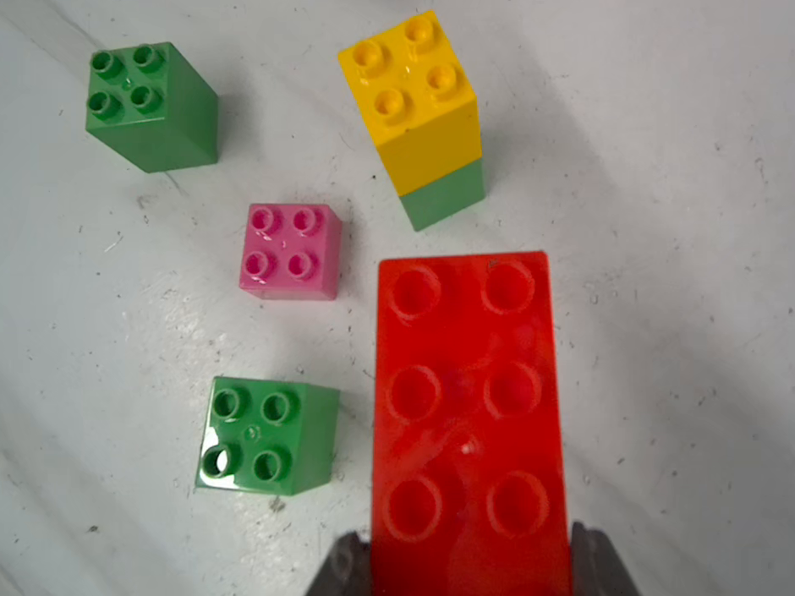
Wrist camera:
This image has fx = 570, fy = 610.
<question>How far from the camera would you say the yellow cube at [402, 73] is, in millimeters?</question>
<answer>Along the camera's viewing axis, the yellow cube at [402, 73] is 167 millimeters out.</answer>
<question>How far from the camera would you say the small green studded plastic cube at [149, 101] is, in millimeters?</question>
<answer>Along the camera's viewing axis, the small green studded plastic cube at [149, 101] is 207 millimeters out.</answer>
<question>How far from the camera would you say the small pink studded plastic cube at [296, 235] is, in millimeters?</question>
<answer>Along the camera's viewing axis, the small pink studded plastic cube at [296, 235] is 213 millimeters out.</answer>
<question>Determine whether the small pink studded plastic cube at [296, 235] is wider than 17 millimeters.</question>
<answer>yes</answer>
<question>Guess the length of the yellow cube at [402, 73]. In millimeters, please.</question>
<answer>A ruler laid along the yellow cube at [402, 73] would read about 46 millimeters.</answer>
